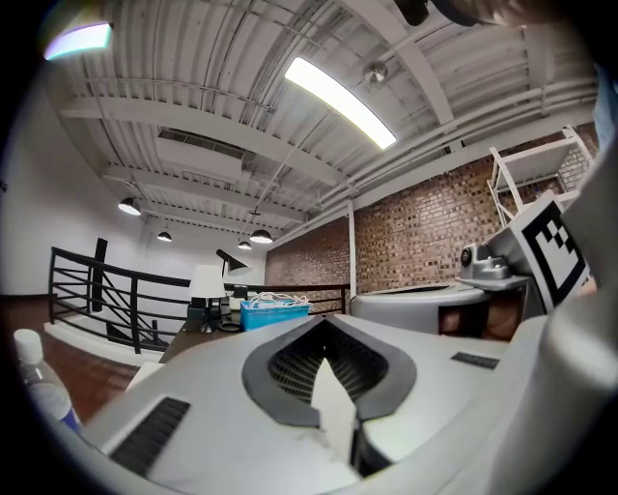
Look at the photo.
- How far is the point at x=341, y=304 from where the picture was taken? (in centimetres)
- 223 centimeters
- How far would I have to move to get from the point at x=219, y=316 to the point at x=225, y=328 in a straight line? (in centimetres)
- 15 centimeters
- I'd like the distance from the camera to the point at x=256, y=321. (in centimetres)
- 69 centimeters
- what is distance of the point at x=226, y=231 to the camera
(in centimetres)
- 463 centimeters
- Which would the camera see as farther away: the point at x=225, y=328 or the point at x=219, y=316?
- the point at x=219, y=316
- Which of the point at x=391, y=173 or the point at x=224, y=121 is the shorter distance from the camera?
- the point at x=224, y=121
